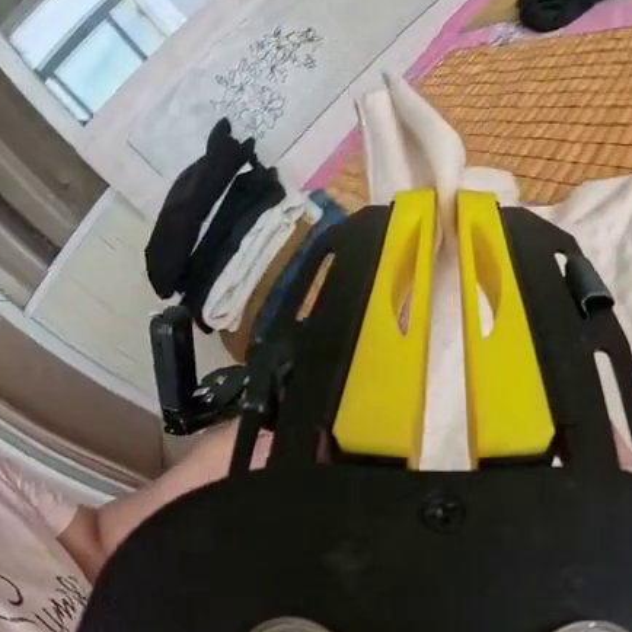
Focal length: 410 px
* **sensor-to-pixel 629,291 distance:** 29 cm.
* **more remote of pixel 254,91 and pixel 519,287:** Pixel 254,91.
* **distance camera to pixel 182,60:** 81 cm.
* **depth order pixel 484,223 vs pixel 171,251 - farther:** Pixel 171,251.
